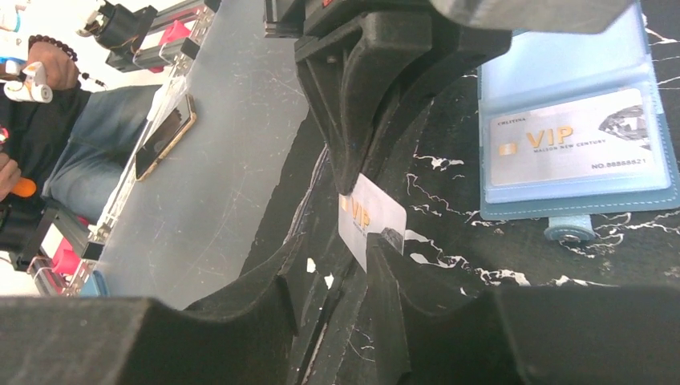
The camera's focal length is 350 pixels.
Does point (55, 228) appear deeper in the image than point (130, 69)? Return JSON.
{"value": false}
Estimate the distance between the camera and point (325, 344). Measure in mm. Return JSON.
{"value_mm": 290}
how far apart point (130, 69) and point (55, 228)
Measure in mm. Return JSON.
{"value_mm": 417}
Which is at less depth: point (327, 89) or point (273, 208)? Return JSON.
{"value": "point (327, 89)"}
Report the depth value at point (410, 118). Measure in mm. Return JSON.
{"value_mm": 159}
Quick one: depth of point (469, 233)? Measure in mm. Return JSON.
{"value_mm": 247}
Report the point-to-point distance between point (325, 344) and point (273, 208). Measure in mm. Return JSON.
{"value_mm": 155}
